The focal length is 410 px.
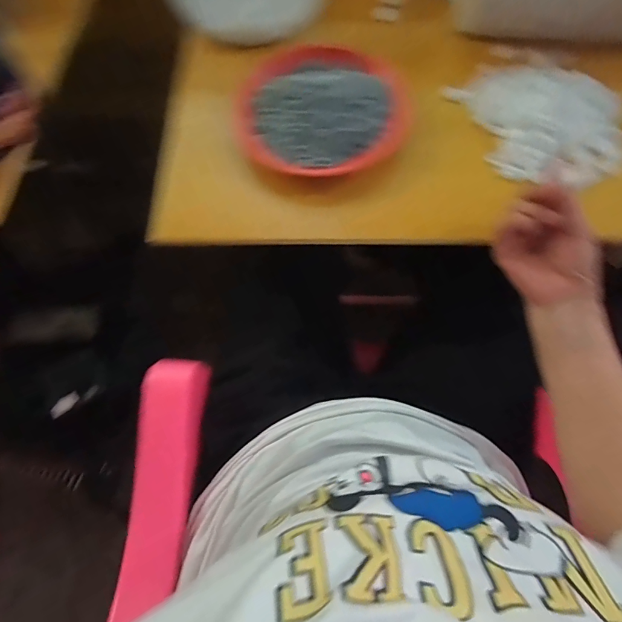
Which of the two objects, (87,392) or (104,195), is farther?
(104,195)

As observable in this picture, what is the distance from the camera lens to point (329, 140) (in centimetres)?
45.4

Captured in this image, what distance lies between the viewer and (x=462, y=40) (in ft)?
1.760

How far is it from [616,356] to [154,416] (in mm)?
443

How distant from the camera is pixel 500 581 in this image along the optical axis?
0.222m

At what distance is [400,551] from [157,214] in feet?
1.301

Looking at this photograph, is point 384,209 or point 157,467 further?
point 384,209

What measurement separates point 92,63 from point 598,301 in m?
1.055

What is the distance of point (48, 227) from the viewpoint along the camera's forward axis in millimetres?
841

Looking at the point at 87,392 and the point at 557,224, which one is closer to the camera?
the point at 557,224

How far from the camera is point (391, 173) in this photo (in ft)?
1.594

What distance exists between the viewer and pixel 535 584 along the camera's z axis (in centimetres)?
22.0

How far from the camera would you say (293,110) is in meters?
0.454

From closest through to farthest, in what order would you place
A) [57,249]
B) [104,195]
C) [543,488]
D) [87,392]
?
1. [543,488]
2. [87,392]
3. [57,249]
4. [104,195]

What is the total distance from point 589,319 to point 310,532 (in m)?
0.304

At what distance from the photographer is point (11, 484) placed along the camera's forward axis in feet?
2.808

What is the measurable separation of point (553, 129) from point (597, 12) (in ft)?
0.565

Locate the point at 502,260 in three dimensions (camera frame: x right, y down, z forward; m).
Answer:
(0.185, -0.049, 0.395)

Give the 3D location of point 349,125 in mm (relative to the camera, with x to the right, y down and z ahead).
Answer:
(43, -207, 454)

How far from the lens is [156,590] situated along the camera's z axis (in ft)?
1.247

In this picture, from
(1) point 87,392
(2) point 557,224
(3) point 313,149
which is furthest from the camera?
(1) point 87,392

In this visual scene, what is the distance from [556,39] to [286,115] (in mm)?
368

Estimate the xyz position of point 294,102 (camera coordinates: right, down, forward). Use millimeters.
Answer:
(-19, -232, 454)
